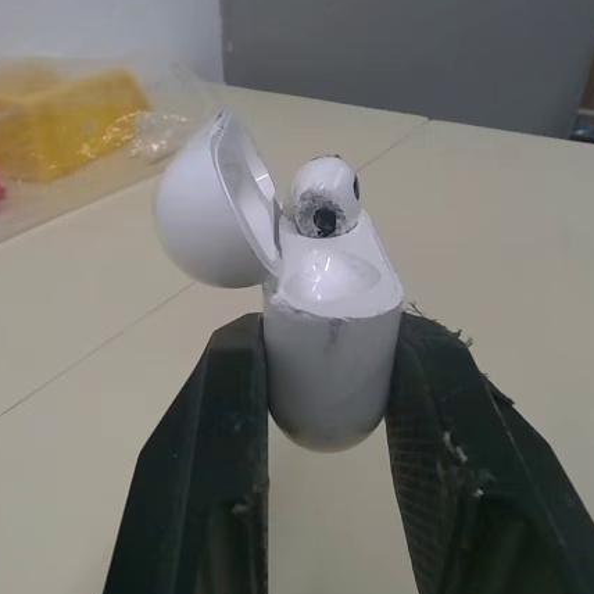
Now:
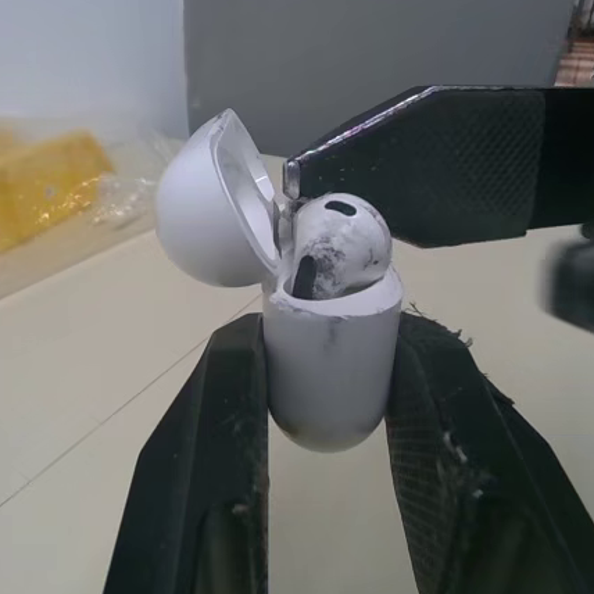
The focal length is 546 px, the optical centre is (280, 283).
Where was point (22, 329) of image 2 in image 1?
[67, 245]
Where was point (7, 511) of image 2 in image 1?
[57, 382]
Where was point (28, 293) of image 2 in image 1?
[72, 216]
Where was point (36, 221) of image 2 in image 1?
[78, 151]
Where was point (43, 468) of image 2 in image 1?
[87, 352]
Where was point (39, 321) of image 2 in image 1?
[82, 239]
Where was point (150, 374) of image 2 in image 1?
[179, 283]
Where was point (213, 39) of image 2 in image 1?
out of view
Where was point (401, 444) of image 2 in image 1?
on the gripper
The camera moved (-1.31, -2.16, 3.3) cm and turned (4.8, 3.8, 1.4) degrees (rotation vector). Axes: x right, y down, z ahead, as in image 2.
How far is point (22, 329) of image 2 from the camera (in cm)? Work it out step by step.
In image 1: (67, 245)
Lens distortion: small
Corrected for the turn = (67, 245) rotated by (-4.8, -3.8, -1.4) degrees = (24, 296)
Disparity in y = 296 - 329 = -33 px
Pixels from centre = 296 - 283 = 13 px
Depth = (focal length · move down - pixels from centre · move ahead) / disparity = (546 · (-2.16) - 13 · 3.3) / (-33) = (-1179.36 - 42.9) / (-33) = -1222.26 / (-33) = 37.0 cm
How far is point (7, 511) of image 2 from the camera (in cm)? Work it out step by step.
In image 1: (57, 382)
Lens distortion: small
Corrected for the turn = (57, 382) rotated by (-4.8, -3.8, -1.4) degrees = (12, 440)
Disparity in y = 440 - 511 = -71 px
Pixels from centre = 440 - 283 = 157 px
Depth = (focal length · move down - pixels from centre · move ahead) / disparity = (546 · (-2.16) - 157 · 3.3) / (-71) = (-1179.36 - 518.1) / (-71) = -1697.46 / (-71) = 23.9 cm
